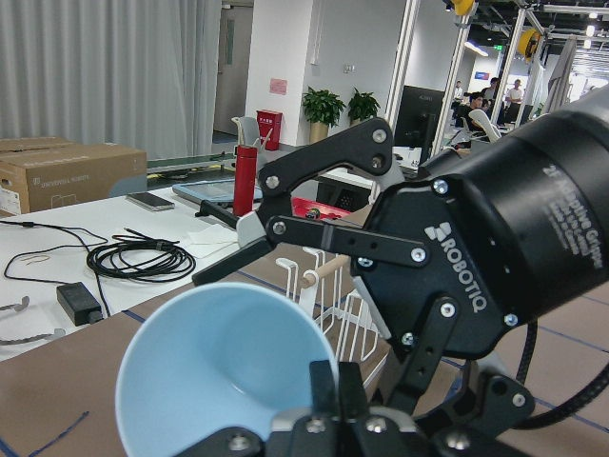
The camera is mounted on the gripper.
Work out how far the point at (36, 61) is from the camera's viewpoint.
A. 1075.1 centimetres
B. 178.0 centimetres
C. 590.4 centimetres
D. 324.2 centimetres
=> D
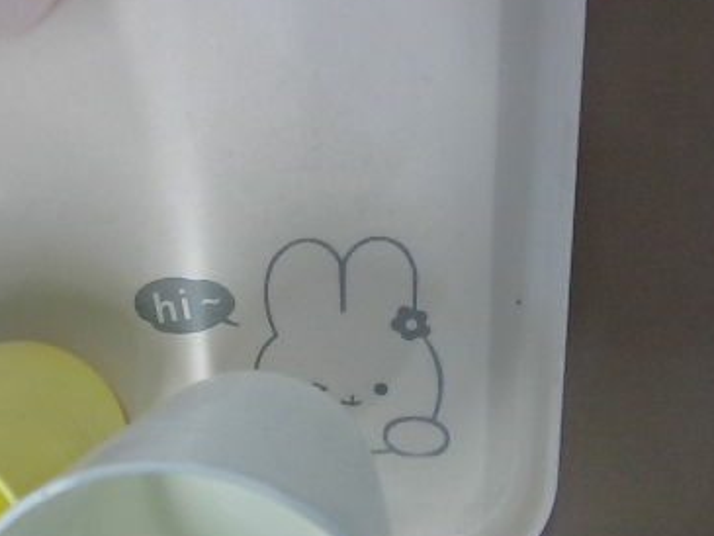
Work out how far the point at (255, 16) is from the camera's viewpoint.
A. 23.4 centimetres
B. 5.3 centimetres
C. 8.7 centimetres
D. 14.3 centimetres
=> A
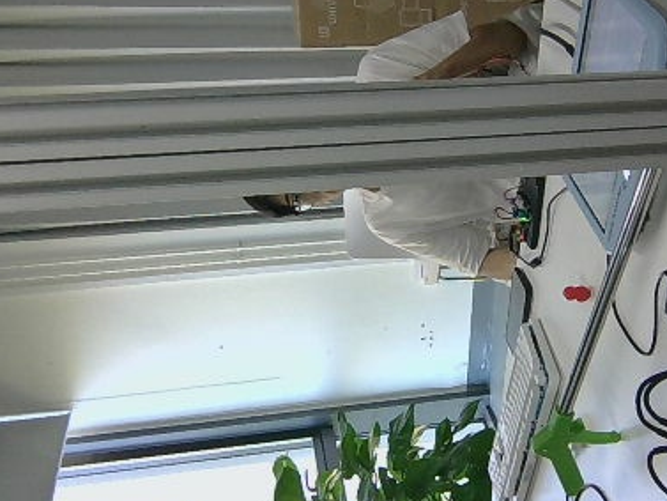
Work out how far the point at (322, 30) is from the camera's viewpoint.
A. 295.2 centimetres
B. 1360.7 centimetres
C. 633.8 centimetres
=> A
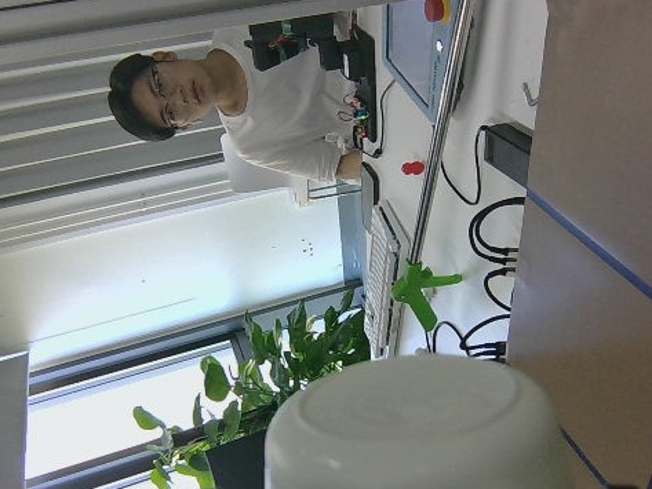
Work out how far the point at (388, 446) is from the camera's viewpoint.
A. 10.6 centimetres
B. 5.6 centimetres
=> A
